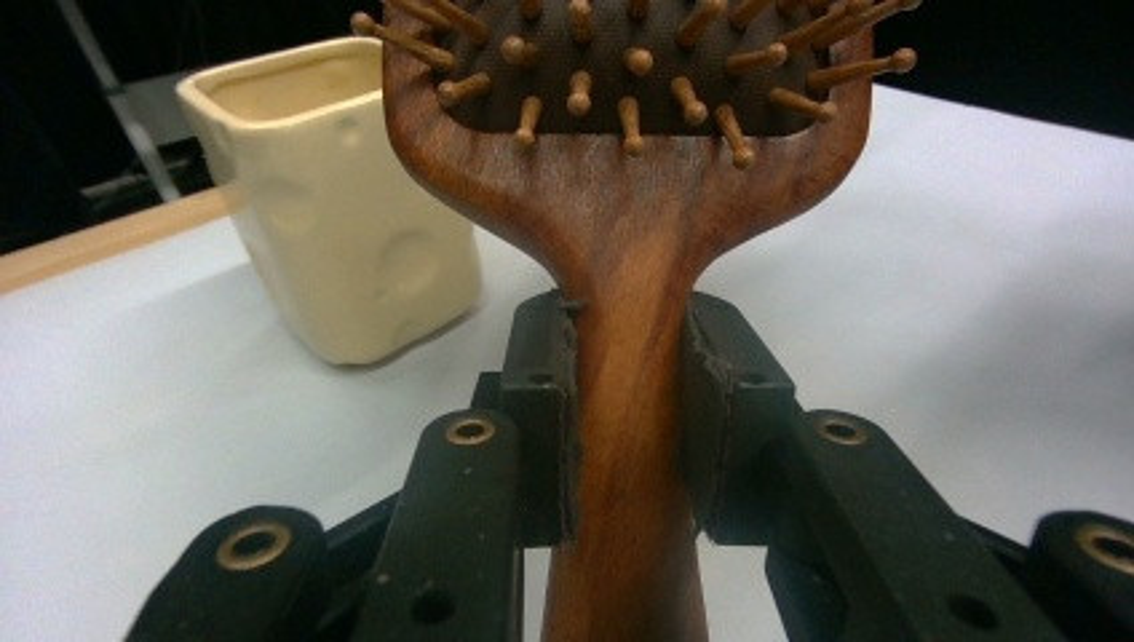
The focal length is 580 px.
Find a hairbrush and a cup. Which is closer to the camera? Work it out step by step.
Hairbrush: pixel (632, 127), depth ≈ 7.8 cm
Cup: pixel (359, 247), depth ≈ 21.5 cm
Depths: 7.8 < 21.5
Closer: hairbrush
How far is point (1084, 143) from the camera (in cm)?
38.8
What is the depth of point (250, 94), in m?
0.233
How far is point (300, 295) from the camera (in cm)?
22.4
